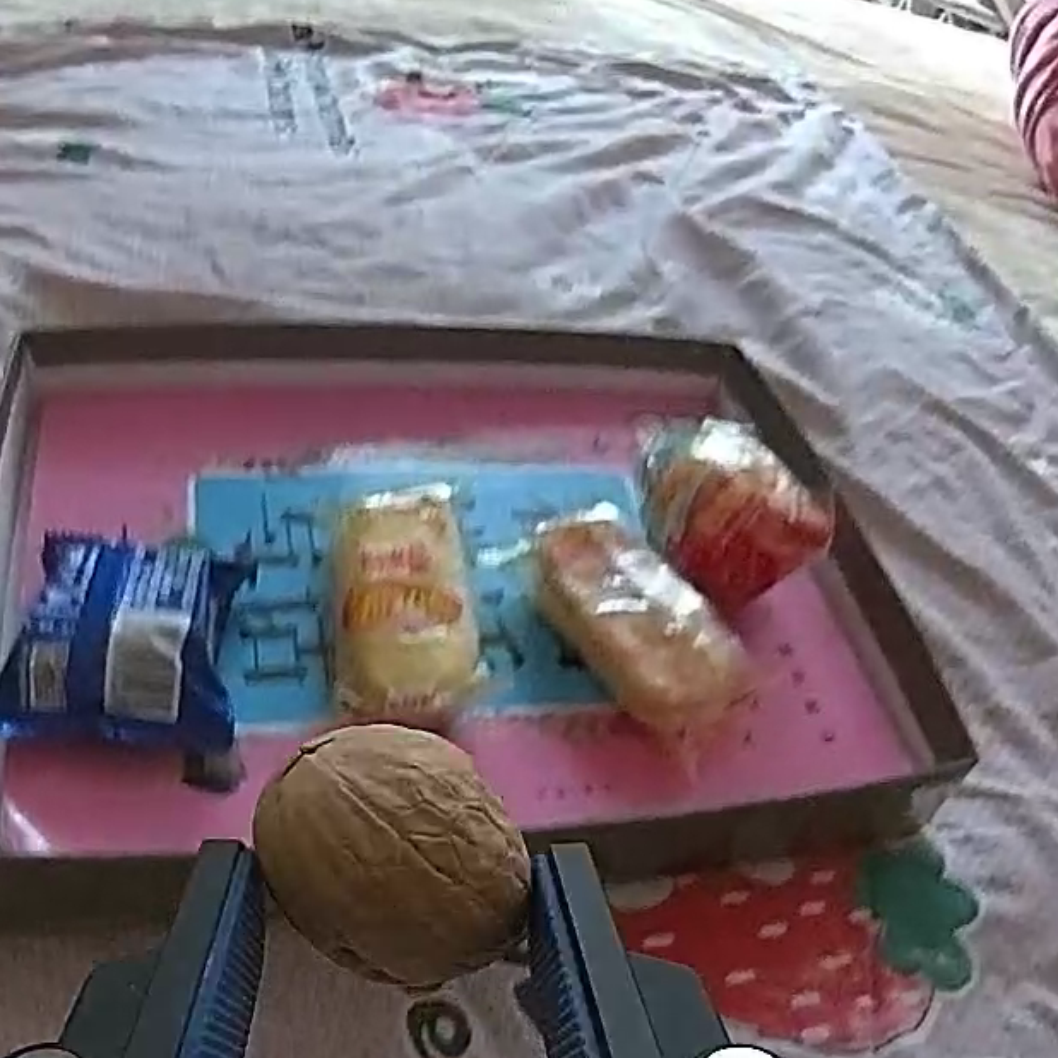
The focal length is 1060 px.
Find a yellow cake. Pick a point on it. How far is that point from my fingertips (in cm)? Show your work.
Where the fingertips would meet: pixel (403, 875), depth ≈ 13.1 cm
Yellow cake: pixel (406, 601), depth ≈ 31.7 cm
Forward = object depth - fingertip depth = 31.7 - 13.1 = 18.6 cm
Right of the fingertips ≈ 0.1 cm
Down from the fingertips ≈ -3.4 cm
Straight-line distance = sqrt(forward^2 + right^2 + down^2) = sqrt(18.6^2 + 0.1^2 + (-3.4)^2) = 18.9 cm
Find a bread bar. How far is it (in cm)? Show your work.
Pixel: (637, 618)
Edge pixels: (549, 522), (718, 719)
Apparent size = sqrt((718 - 549)^2 + (719 - 522)^2) = 260 px
Physical size ≈ 8.6 cm
Distance from the camera = focal length * physical size / apparent size = 1060 * 8.6 / 260 = 35.1 cm
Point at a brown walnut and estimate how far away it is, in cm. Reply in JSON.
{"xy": [392, 875], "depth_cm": 11.2}
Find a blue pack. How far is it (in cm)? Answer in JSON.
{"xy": [115, 653], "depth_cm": 29.3}
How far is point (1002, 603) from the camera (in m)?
0.388
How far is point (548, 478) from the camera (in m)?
0.411
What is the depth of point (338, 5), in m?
0.880
